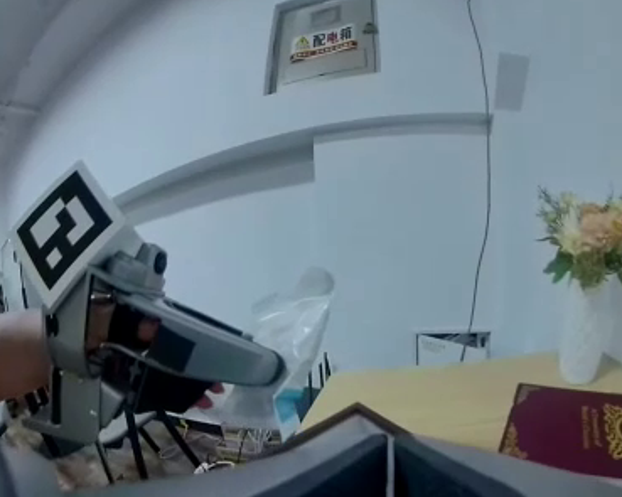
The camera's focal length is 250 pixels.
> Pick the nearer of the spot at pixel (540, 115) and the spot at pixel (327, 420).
the spot at pixel (327, 420)
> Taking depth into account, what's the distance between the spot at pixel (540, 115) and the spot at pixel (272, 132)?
0.931 m
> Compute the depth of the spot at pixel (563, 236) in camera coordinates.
0.253 m
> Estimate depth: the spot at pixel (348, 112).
0.916 m
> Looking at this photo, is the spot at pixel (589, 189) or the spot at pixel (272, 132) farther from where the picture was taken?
the spot at pixel (272, 132)
